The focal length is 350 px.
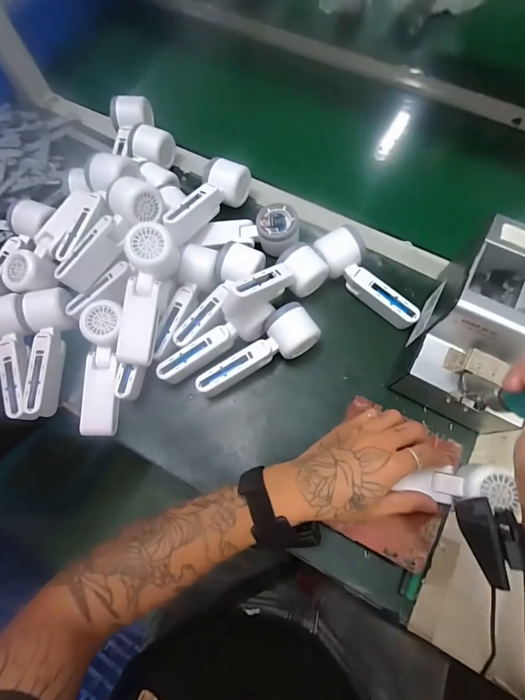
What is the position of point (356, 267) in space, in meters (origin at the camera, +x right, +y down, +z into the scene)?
(0.125, -0.110, 0.471)

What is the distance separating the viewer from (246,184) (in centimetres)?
51.9

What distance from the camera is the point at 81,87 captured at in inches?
27.52

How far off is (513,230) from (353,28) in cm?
64.5

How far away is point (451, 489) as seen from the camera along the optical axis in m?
0.363

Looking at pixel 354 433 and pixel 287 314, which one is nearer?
pixel 354 433

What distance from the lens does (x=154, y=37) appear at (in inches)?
30.95

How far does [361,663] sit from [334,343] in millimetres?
420

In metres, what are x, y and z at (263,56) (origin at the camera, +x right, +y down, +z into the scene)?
(0.004, -0.767, 0.927)

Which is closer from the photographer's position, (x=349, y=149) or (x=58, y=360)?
(x=58, y=360)

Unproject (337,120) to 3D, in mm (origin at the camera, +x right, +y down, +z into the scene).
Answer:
(238, -728, 1124)

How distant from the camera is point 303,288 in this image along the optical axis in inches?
18.31

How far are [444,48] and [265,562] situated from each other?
101.3cm

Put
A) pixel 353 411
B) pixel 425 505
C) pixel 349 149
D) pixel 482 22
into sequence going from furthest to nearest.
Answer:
pixel 349 149 > pixel 482 22 > pixel 353 411 > pixel 425 505

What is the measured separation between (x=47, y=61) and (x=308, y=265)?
23.98 inches

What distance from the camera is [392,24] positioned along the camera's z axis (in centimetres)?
70.8

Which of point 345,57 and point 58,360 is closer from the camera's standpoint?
point 58,360

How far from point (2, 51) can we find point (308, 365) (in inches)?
27.78

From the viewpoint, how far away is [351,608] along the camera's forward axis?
54.3 cm

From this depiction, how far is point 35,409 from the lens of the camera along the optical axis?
1.380 feet

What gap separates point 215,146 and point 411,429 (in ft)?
3.339

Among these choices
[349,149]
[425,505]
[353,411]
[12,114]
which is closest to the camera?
[425,505]

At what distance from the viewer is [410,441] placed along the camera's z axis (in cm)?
34.1
